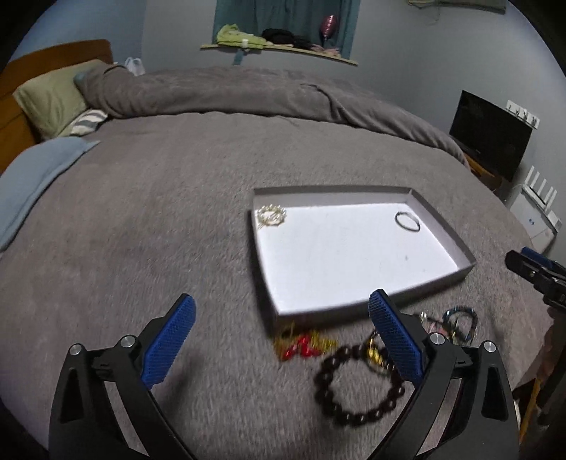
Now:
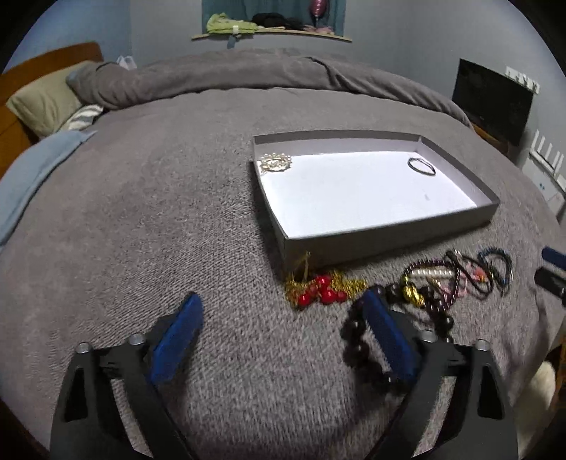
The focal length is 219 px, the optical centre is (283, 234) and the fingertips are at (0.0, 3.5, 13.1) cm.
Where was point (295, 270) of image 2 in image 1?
[282, 330]
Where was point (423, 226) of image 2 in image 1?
[395, 296]
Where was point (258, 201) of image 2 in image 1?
[254, 260]
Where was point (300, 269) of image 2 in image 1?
[287, 330]
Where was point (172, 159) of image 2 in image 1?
[174, 198]
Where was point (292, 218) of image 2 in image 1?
[284, 284]
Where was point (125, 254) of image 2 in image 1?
[135, 297]
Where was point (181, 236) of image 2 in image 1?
[187, 287]
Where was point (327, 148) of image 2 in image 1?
[321, 200]
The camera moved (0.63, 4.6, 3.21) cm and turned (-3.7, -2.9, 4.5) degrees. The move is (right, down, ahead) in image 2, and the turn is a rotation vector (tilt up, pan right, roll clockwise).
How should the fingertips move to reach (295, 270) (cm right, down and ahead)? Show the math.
In image 1: (282, 330)
Lens distortion: too large to triangulate
Estimated depth ~ 14.7 cm
Right of the camera = (x - centre x) * depth / focal length = (295 - 283) * 14.7 / 219 = 0.8 cm
Down from the camera = (y - centre y) * depth / focal length = (270 - 234) * 14.7 / 219 = 2.4 cm
From the fingertips = (right, down, depth) - fingertips = (0.8, 2.4, 14.7) - (0.0, 3.5, 13.1) = (0.8, -1.1, 1.6) cm
Would closing now pinch that exact spot? no
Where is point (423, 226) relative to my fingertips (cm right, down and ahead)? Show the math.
In image 1: (395, 296)
Lens distortion: too large to triangulate
Estimated depth ~ 14.7 cm
Right of the camera ~ 11.1 cm
Down from the camera ~ -0.6 cm
From the fingertips = (right, down, depth) - fingertips = (11.1, -0.6, 14.7) - (0.0, 3.5, 13.1) = (11.1, -4.1, 1.6) cm
Would closing now pinch that exact spot? no
